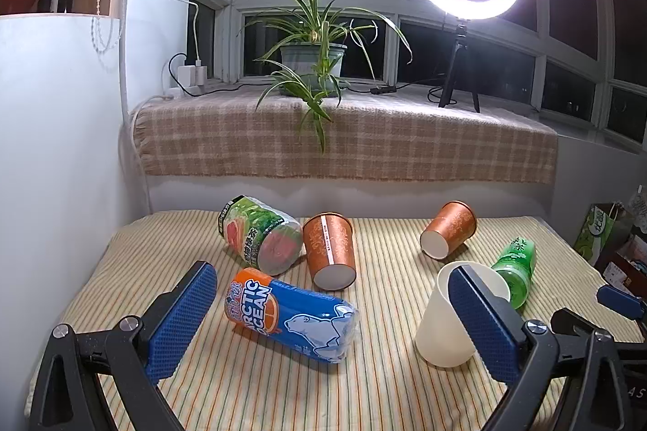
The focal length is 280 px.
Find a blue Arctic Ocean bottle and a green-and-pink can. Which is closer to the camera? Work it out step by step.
Blue Arctic Ocean bottle: pixel (291, 314), depth ≈ 22.6 cm
Green-and-pink can: pixel (261, 235), depth ≈ 31.2 cm
Depths: 22.6 < 31.2
Closer: blue Arctic Ocean bottle
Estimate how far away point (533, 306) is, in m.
0.283
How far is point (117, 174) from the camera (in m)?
0.422
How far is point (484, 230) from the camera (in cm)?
46.9
